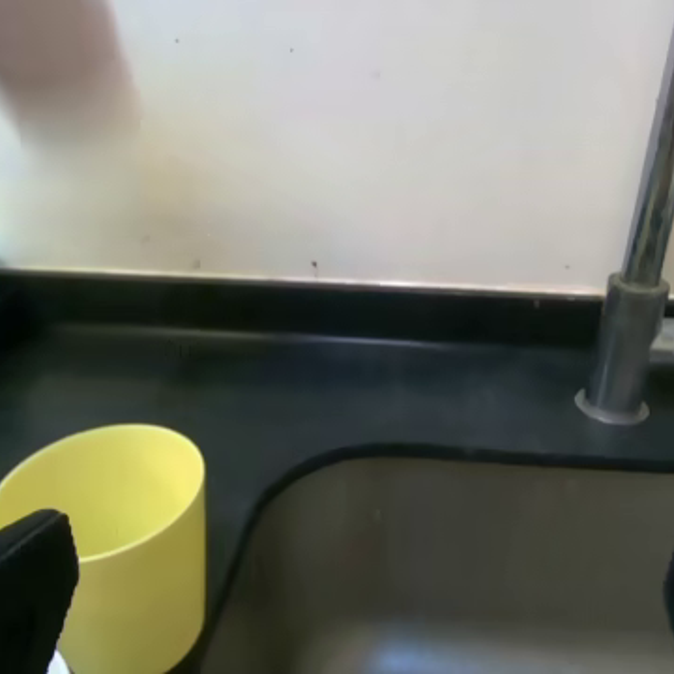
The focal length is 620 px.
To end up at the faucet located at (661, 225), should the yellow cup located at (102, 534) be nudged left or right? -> Right.
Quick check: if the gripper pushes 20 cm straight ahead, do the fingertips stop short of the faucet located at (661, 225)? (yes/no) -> Yes.
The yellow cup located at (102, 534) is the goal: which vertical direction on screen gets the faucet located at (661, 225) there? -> Down.
